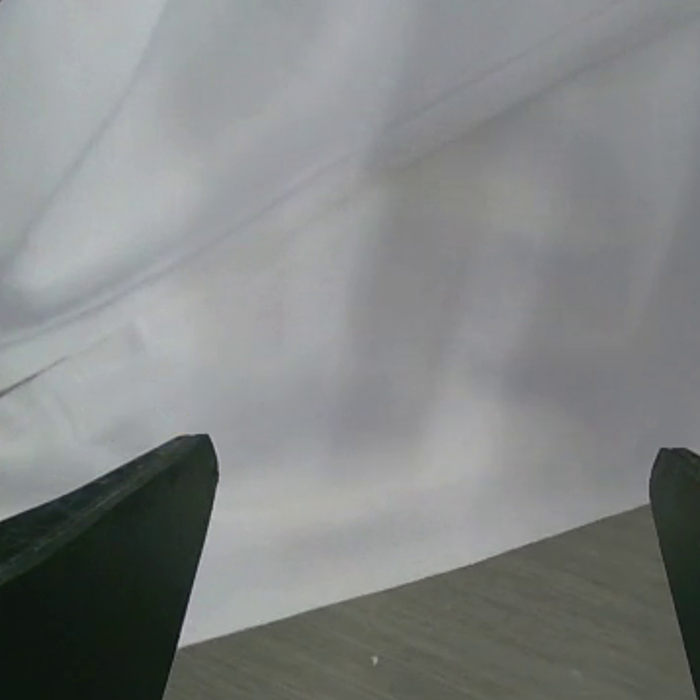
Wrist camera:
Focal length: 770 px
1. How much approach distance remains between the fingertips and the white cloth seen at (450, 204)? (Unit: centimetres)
6.6
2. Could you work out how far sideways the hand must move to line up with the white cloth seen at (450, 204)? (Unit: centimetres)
0.4 right
